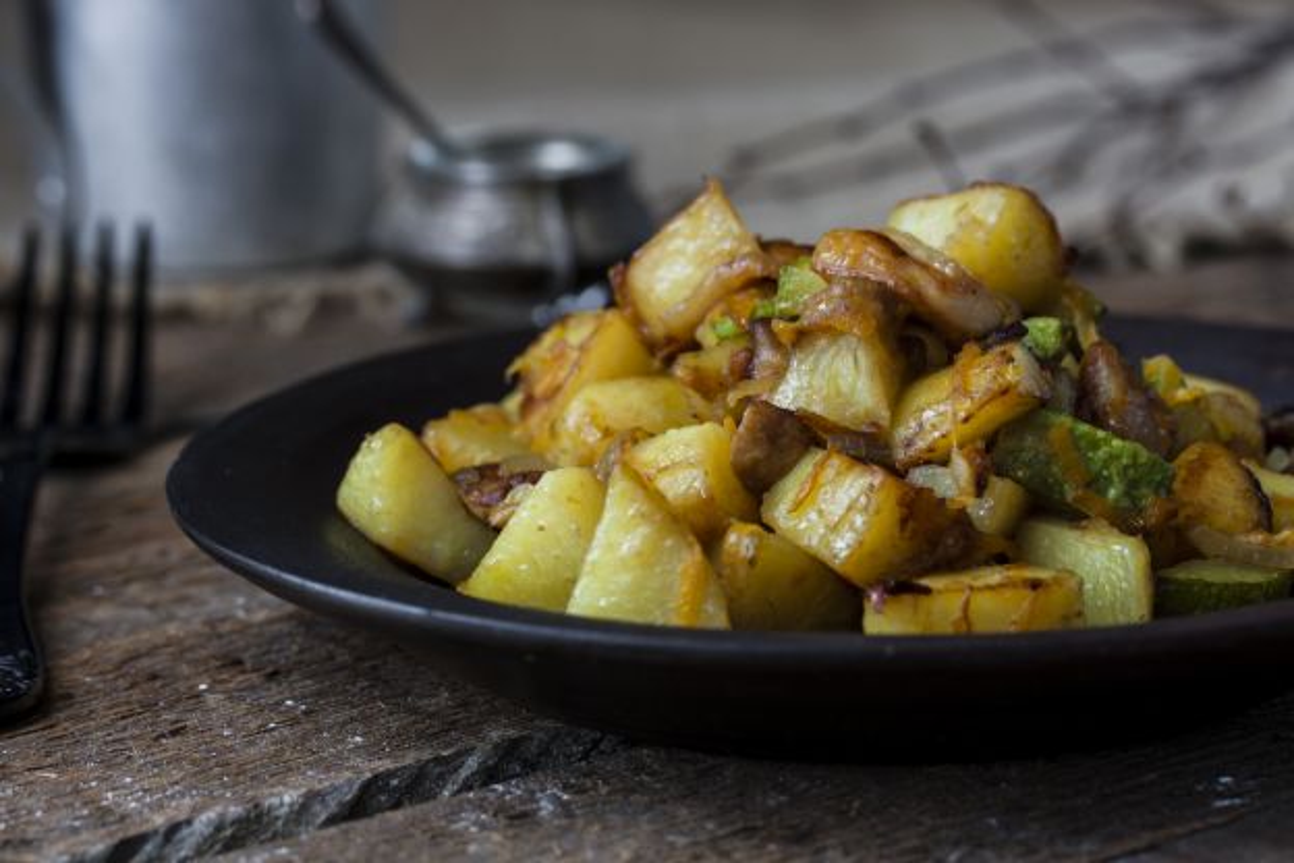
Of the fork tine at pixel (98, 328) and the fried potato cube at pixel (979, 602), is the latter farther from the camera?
no
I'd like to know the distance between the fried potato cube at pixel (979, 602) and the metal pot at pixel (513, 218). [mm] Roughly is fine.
I get 325 mm.
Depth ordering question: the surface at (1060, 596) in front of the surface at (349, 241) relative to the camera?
yes
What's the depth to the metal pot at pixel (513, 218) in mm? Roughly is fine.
Around 714 mm.
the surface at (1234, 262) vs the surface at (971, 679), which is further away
The farther one is the surface at (1234, 262).
